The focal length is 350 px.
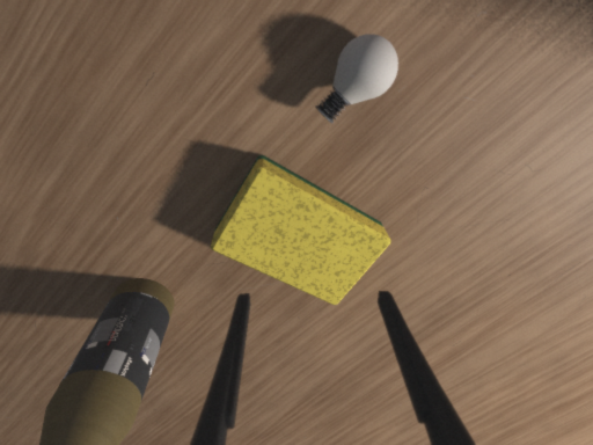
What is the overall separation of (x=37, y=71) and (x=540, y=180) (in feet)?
1.014

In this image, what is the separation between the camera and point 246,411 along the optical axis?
1.117 feet

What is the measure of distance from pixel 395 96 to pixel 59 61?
0.600ft

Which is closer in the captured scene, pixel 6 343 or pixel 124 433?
pixel 124 433

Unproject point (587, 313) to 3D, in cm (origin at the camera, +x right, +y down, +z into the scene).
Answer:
(25.1, 7.8, 30.1)

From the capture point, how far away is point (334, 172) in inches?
8.76

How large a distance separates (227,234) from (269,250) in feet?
0.092

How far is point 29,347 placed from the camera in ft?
0.923

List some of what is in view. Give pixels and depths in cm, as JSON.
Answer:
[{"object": "sponge", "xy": [298, 232], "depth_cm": 21.4}, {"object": "bottle", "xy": [110, 369], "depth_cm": 19.0}, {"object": "bulb", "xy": [360, 73], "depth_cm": 16.7}]

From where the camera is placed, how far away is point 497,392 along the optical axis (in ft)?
1.145

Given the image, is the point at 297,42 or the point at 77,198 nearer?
the point at 297,42

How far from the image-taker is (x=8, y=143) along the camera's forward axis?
0.202 meters

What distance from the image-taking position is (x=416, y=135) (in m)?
0.214

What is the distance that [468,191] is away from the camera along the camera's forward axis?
0.235 meters

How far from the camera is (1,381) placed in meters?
0.299

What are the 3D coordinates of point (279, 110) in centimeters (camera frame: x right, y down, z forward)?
(-1.0, -6.5, 20.2)

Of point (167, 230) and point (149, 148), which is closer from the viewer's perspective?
point (149, 148)

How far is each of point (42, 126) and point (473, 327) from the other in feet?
1.135
